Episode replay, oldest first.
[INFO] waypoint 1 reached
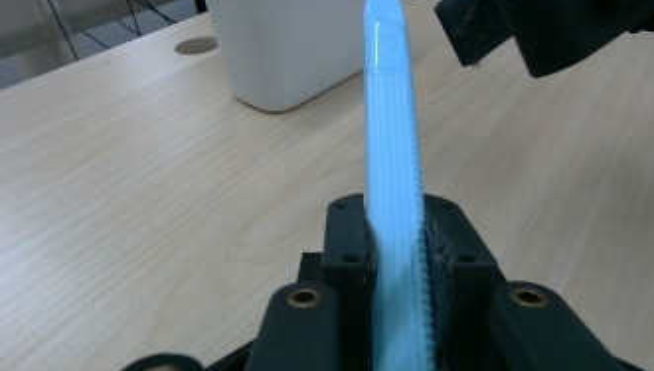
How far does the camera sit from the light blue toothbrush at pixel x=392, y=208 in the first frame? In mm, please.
Roughly 80 millimeters

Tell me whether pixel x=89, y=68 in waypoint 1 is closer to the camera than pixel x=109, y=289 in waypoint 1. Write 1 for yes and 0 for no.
0

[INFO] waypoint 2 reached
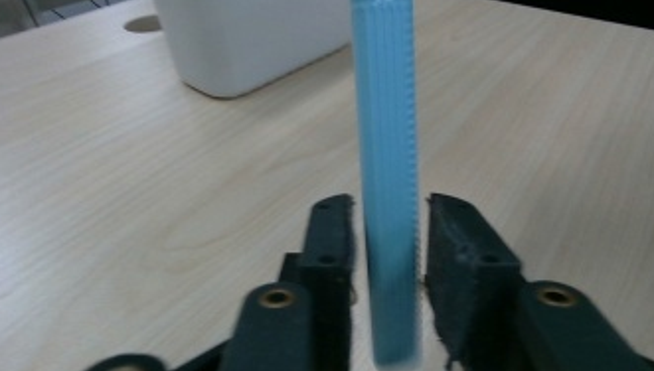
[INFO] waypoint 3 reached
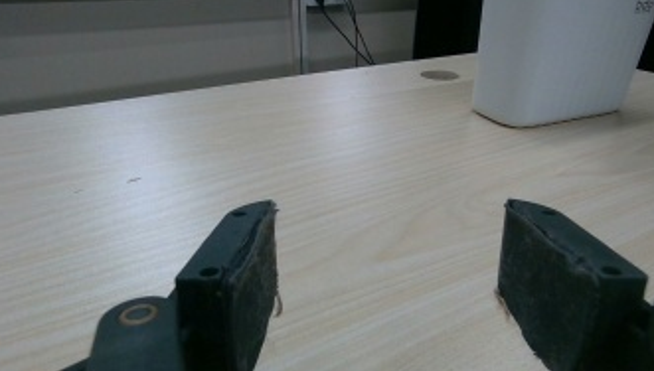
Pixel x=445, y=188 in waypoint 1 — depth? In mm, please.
Roughly 254 millimeters

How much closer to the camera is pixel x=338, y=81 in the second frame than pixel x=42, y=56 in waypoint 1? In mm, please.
1324 millimeters

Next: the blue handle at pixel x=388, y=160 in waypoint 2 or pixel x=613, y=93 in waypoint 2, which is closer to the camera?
The blue handle at pixel x=388, y=160 in waypoint 2

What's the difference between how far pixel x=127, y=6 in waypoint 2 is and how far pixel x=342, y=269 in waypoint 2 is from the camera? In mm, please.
Roughly 398 millimeters

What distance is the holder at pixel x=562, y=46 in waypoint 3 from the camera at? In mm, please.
Roughly 323 millimeters

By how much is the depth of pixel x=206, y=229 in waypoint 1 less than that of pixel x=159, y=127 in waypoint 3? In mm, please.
131 millimeters

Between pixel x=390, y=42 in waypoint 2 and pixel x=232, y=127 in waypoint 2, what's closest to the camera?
Pixel x=390, y=42 in waypoint 2

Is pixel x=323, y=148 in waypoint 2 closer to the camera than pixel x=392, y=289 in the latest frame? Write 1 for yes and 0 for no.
0

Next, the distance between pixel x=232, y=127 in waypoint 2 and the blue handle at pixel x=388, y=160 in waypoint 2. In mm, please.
Roughly 214 millimeters

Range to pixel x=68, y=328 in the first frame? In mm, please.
Roughly 200 millimeters

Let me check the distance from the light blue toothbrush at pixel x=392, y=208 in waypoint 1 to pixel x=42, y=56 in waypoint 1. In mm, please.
Roughly 1944 millimeters

